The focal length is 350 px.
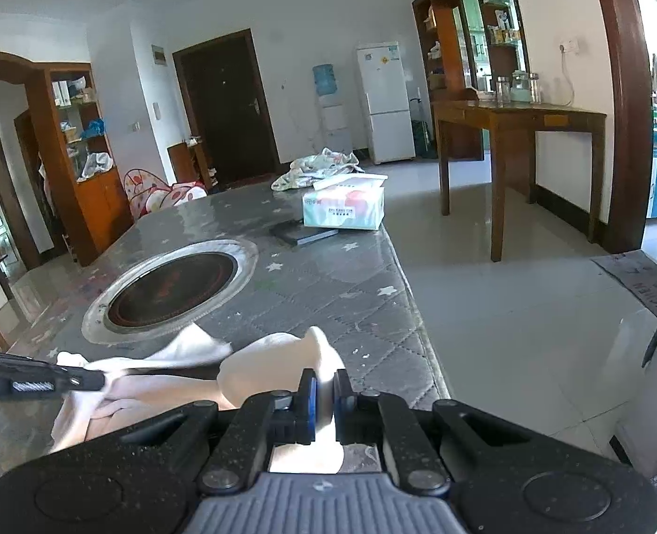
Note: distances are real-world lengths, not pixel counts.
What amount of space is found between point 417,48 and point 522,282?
3.610 m

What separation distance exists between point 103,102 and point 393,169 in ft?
11.027

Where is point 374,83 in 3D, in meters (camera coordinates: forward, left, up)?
(3.527, -0.523, 2.075)

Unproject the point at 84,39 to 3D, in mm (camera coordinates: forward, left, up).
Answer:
(2532, 2688, 2634)

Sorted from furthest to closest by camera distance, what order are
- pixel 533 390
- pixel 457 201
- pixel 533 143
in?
pixel 457 201
pixel 533 143
pixel 533 390

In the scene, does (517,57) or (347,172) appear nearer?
(347,172)

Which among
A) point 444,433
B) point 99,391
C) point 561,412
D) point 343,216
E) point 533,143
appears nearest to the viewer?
point 444,433

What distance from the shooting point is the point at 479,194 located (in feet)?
8.586

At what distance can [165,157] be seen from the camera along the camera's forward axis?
3.476 m

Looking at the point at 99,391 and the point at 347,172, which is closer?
the point at 99,391

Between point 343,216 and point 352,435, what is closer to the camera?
point 352,435

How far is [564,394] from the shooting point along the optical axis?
2.939 feet

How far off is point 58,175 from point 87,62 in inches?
55.91

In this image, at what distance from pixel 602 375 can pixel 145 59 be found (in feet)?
15.111

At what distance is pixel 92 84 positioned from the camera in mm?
2829

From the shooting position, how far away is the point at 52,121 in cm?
226.6

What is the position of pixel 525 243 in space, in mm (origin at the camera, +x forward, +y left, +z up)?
(1783, -1138, 154)

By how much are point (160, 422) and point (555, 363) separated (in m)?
1.312

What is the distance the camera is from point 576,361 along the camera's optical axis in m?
1.000

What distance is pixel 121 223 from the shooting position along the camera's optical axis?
336.1 cm

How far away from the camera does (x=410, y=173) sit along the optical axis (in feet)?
11.253

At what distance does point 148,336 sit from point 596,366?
52.93 inches

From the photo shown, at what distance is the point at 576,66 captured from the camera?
4.464 ft
